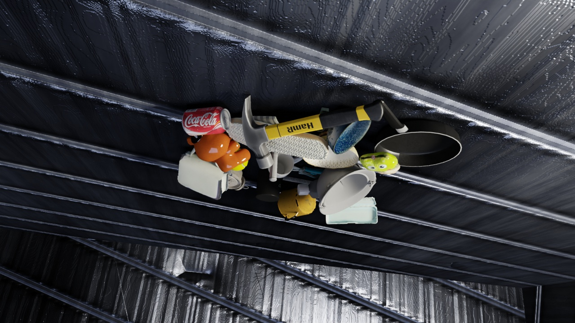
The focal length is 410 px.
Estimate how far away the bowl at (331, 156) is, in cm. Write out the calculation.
Edge pixels: (303, 158), (358, 159)
Physical size ~ 14.3 cm
Size in pixels = sqrt((358 - 303)**2 + (159 - 158)**2) = 55 px
Depth = focal length * physical size / size in pixels = 410 * 14.3 / 55 = 106.6 cm
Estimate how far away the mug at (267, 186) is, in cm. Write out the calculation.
Edge pixels: (267, 169), (267, 202)
Physical size ~ 10.8 cm
Size in pixels = 202 - 169 = 33 px
Depth = focal length * physical size / size in pixels = 410 * 10.8 / 33 = 134.2 cm
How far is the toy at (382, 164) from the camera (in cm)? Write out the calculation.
Edge pixels: (359, 161), (398, 161)
Physical size ~ 9.9 cm
Size in pixels = 398 - 359 = 39 px
Depth = focal length * physical size / size in pixels = 410 * 9.9 / 39 = 104.1 cm
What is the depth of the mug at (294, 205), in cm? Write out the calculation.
Edge pixels: (277, 203), (316, 203)
Physical size ~ 13.2 cm
Size in pixels = 316 - 277 = 39 px
Depth = focal length * physical size / size in pixels = 410 * 13.2 / 39 = 138.8 cm
